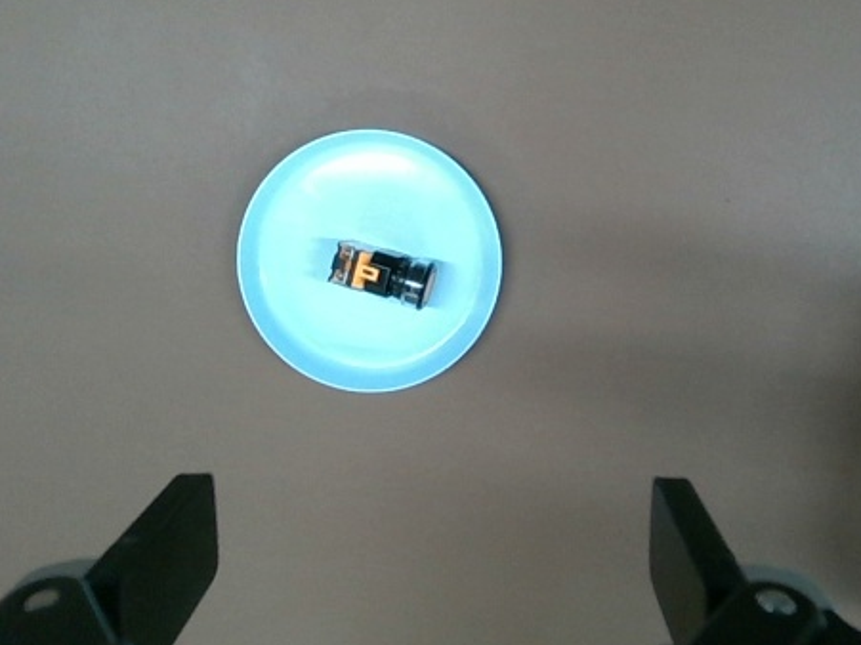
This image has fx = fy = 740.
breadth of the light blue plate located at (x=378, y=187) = 18.7 cm
